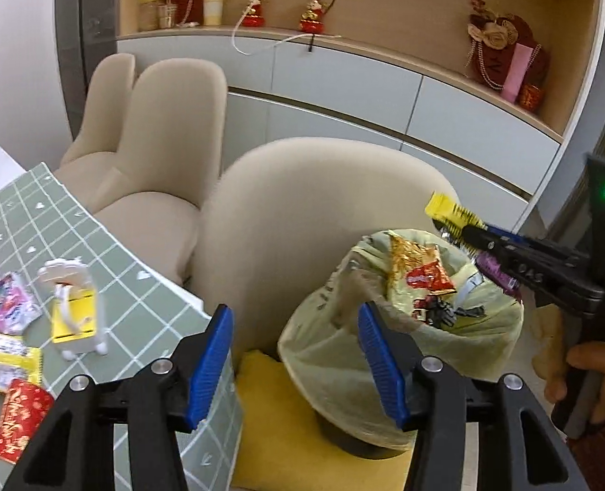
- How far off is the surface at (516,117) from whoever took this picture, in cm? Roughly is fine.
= 53
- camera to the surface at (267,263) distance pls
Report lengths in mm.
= 368
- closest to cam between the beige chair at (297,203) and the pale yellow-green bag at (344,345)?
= pale yellow-green bag
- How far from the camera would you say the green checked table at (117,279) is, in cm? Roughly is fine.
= 29
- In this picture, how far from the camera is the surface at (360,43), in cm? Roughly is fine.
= 73
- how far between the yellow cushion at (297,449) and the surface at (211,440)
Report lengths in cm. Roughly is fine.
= 22
